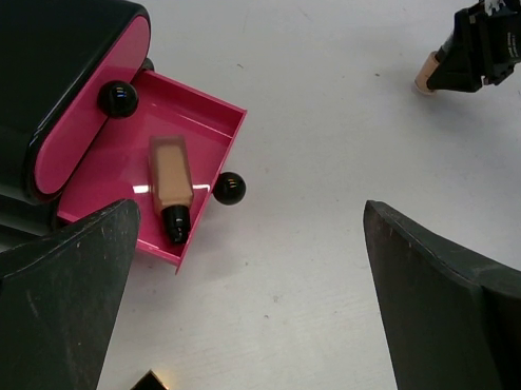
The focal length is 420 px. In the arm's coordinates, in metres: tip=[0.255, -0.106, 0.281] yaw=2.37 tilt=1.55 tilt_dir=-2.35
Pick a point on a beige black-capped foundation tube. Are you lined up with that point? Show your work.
Beige black-capped foundation tube: at (172, 182)
Spot straight below the gripper: (207, 370)
Offset right in the image ≈ -0.046 m
Offset up in the image ≈ 0.124 m
Image right, in the arm's axes = (cos(yaw), sin(yaw)) = (cos(2.37), sin(2.37)) = (-0.717, 0.697)
Image up, in the arm's axes = (-sin(yaw), cos(yaw)) = (-0.697, -0.717)
Move = offset right × image right + offset up × image up = -0.046 × (-0.717, 0.697) + 0.124 × (-0.697, -0.717) = (-0.053, -0.121) m
Target = tip + move = (0.255, -0.106) + (-0.053, -0.121) = (0.202, -0.227) m
Distance to move = √((-0.053)² + (-0.121)²) = 0.132 m
Lined up (within 0.02 m)? 0.132 ≥ 0.02, so no
